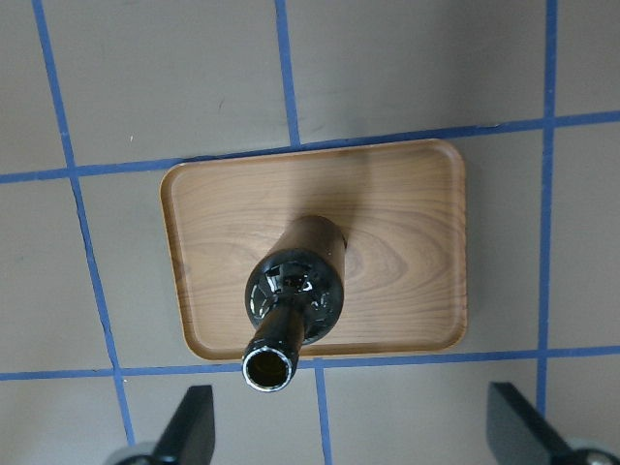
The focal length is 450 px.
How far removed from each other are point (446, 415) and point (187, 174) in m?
0.390

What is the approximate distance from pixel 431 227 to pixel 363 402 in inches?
8.56

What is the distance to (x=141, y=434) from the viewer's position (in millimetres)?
553

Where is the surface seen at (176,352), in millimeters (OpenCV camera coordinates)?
(-157, 137, 521)

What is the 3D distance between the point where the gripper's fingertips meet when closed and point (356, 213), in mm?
313

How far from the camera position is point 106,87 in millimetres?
455

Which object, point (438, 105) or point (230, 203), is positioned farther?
point (230, 203)

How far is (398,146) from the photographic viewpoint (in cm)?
44.1

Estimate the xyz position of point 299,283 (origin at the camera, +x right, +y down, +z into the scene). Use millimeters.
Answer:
(-9, 33, 302)

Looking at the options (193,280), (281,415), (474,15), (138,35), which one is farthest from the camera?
(281,415)

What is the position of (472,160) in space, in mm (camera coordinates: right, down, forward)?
(156, -72, 439)

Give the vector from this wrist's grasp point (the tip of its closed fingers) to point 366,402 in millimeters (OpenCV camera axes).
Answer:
(49, 135, 354)

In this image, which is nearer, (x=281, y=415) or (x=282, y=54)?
(x=282, y=54)

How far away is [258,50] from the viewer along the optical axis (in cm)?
43.3

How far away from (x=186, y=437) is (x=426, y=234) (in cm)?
37.7

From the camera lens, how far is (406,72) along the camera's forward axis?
1.397ft

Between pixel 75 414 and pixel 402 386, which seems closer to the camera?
pixel 402 386

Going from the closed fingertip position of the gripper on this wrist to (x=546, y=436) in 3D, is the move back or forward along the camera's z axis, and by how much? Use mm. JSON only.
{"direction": "back", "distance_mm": 47}

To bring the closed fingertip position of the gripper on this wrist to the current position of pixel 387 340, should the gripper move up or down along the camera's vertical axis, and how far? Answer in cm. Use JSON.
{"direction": "down", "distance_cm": 5.9}

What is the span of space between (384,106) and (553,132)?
16.2 cm

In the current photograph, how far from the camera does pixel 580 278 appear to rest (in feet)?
1.502

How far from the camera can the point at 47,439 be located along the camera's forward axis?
0.568m

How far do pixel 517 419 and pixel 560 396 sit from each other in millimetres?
444

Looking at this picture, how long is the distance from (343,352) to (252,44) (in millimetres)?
334

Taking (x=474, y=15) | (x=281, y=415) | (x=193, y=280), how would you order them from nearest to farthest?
1. (x=474, y=15)
2. (x=193, y=280)
3. (x=281, y=415)

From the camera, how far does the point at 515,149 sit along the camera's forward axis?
17.07 inches

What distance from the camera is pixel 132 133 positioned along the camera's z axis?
18.26 inches
